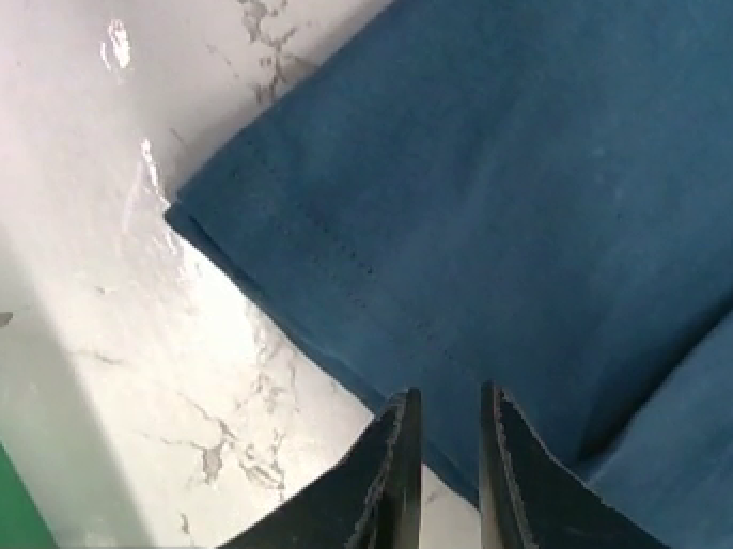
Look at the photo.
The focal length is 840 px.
If you measured straight from the spot at (x=394, y=438) to the spot at (x=28, y=263) with a ruler, what would you get? Answer in centimetres.
=> 10.4 centimeters.
If you measured straight from the spot at (x=400, y=547) to the spot at (x=351, y=60) with a ruler, what would you get? Answer in centimetres.
=> 10.7 centimeters.
If you measured straight from the spot at (x=323, y=428) to the spot at (x=663, y=150) with a ruler, what would you get? Answer in centimetres.
=> 10.9 centimeters.
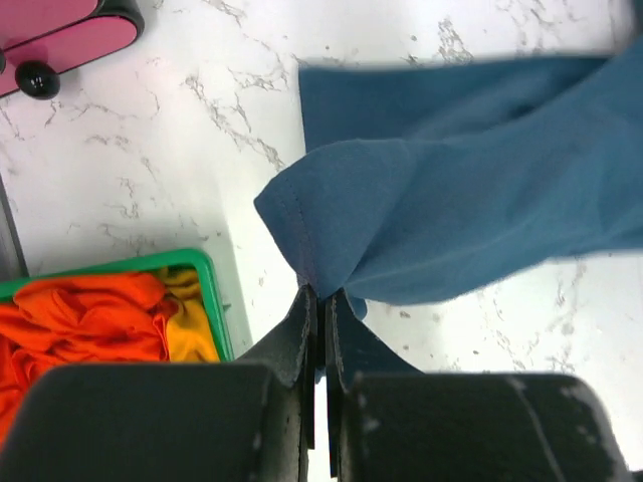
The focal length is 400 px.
If you measured straight from the spot at (x=227, y=95) to the spot at (x=441, y=108) with a ruler, what would you get? Answer in centimetres.
=> 19.5 centimeters.
If you measured straight from the spot at (x=275, y=142) to the spot at (x=599, y=375) with a ruler, what would you get? Answer in centimetres.
=> 40.0 centimeters.
If you measured straight from the spot at (x=602, y=277) to the spot at (x=264, y=256) with a ruler, what would you get? Answer in centimetres.
=> 33.4 centimeters.
